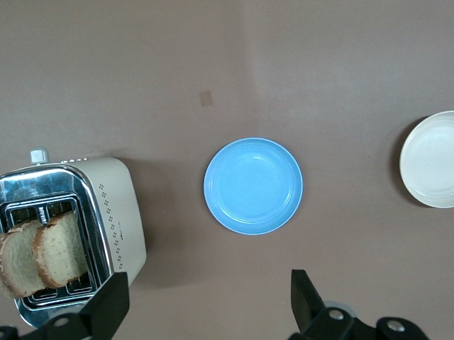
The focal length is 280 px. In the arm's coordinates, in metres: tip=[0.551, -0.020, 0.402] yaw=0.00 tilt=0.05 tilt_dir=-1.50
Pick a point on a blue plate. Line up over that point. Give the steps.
Blue plate: at (253, 185)
Where the gripper would land: (223, 177)
Offset right in the picture: about 0.061 m
Offset up in the picture: about -0.020 m
Picture right, in the arm's axes = (cos(yaw), sin(yaw)) = (cos(0.00), sin(0.00)) = (1.000, 0.000)
Picture up, in the arm's axes = (-sin(yaw), cos(yaw)) = (0.000, 1.000)
Move = offset right * picture right + offset up * picture up = 0.061 * (1.000, 0.000) + (-0.020) * (0.000, 1.000) = (0.061, -0.020) m
New position = tip + move = (0.551, -0.020) + (0.061, -0.020) = (0.612, -0.040) m
Distance to move = sqrt(0.061^2 + (-0.020)^2) = 0.064 m
Lined up already (within 0.02 m)? 0.064 >= 0.02, so no
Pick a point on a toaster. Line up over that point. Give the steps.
Toaster: at (117, 205)
Where the gripper would land: (223, 177)
Offset right in the picture: about -0.177 m
Offset up in the picture: about -0.029 m
Picture right, in the arm's axes = (cos(yaw), sin(yaw)) = (cos(0.00), sin(0.00)) = (1.000, 0.000)
Picture up, in the arm's axes = (-sin(yaw), cos(yaw)) = (0.000, 1.000)
Move = offset right * picture right + offset up * picture up = -0.177 * (1.000, 0.000) + (-0.029) * (0.000, 1.000) = (-0.177, -0.029) m
New position = tip + move = (0.551, -0.020) + (-0.177, -0.029) = (0.374, -0.049) m
Distance to move = sqrt((-0.177)^2 + (-0.029)^2) = 0.179 m
Lined up already (within 0.02 m)? 0.179 >= 0.02, so no
